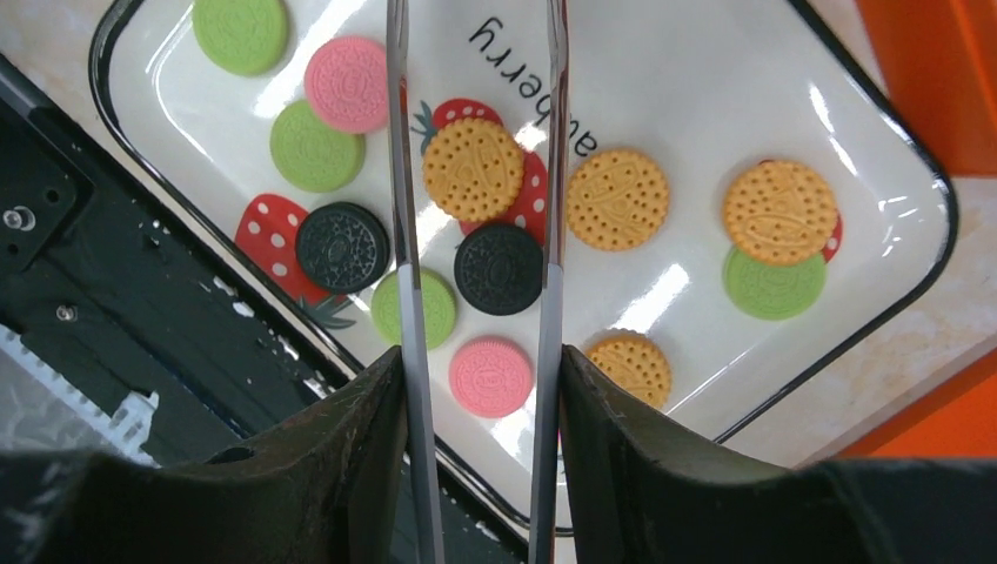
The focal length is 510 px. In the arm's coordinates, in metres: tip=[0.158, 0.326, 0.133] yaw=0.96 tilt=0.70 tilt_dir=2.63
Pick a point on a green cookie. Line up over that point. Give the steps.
Green cookie: at (774, 293)
Spot straight below the gripper: (505, 291)
Offset right in the picture ≈ 0.130 m
Offset up in the picture ≈ 0.002 m
Picture right, in the arm's axes = (cos(yaw), sin(yaw)) = (cos(0.96), sin(0.96)) = (0.574, 0.819)
Picture up, in the arm's axes = (-sin(yaw), cos(yaw)) = (-0.819, 0.574)
Move = offset right * picture right + offset up * picture up = 0.130 * (0.574, 0.819) + 0.002 * (-0.819, 0.574) = (0.073, 0.108) m
New position = tip + move = (0.158, 0.326) + (0.073, 0.108) = (0.231, 0.434) m
Length of the move = sqrt(0.073^2 + 0.108^2) = 0.130 m
Lined up before the move (within 0.02 m)? 0.130 >= 0.02, so no
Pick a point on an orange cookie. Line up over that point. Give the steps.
Orange cookie: at (780, 208)
Spot straight below the gripper: (505, 291)
Offset right in the picture ≈ 0.123 m
Offset up in the picture ≈ 0.042 m
Picture right, in the arm's axes = (cos(yaw), sin(yaw)) = (cos(0.96), sin(0.96)) = (0.574, 0.819)
Picture up, in the arm's axes = (-sin(yaw), cos(yaw)) = (-0.819, 0.574)
Move = offset right * picture right + offset up * picture up = 0.123 * (0.574, 0.819) + 0.042 * (-0.819, 0.574) = (0.036, 0.125) m
New position = tip + move = (0.158, 0.326) + (0.036, 0.125) = (0.194, 0.451) m
Length of the move = sqrt(0.036^2 + 0.125^2) = 0.130 m
Lined up before the move (within 0.02 m)? 0.130 >= 0.02, so no
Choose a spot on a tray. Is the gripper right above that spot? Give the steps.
Tray: at (715, 87)
Spot straight below the gripper: (505, 291)
Offset right in the picture ≈ 0.095 m
Offset up in the picture ≈ 0.096 m
Picture right, in the arm's axes = (cos(yaw), sin(yaw)) = (cos(0.96), sin(0.96)) = (0.574, 0.819)
Picture up, in the arm's axes = (-sin(yaw), cos(yaw)) = (-0.819, 0.574)
Move = offset right * picture right + offset up * picture up = 0.095 * (0.574, 0.819) + 0.096 * (-0.819, 0.574) = (-0.024, 0.133) m
New position = tip + move = (0.158, 0.326) + (-0.024, 0.133) = (0.134, 0.459) m
Length of the move = sqrt((-0.024)^2 + 0.133^2) = 0.135 m
Lined up (within 0.02 m)? 0.135 >= 0.02, so no
